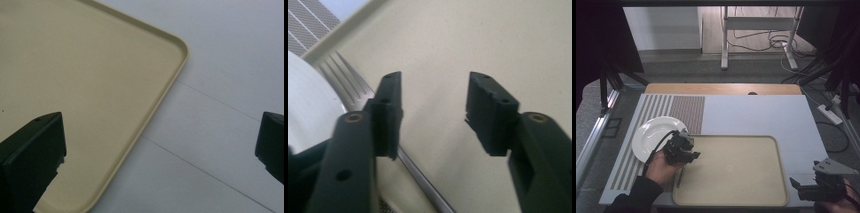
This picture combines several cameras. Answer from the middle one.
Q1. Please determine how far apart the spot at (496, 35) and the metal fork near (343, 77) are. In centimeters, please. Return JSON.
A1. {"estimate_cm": 14}

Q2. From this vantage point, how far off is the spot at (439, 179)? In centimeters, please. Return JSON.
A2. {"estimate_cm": 14}

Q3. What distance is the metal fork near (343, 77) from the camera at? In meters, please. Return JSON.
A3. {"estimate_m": 0.16}

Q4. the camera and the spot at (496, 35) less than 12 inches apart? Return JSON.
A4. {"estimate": true}

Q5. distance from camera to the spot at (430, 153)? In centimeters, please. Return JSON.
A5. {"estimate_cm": 15}

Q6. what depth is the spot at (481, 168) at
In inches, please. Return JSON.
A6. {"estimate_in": 6}

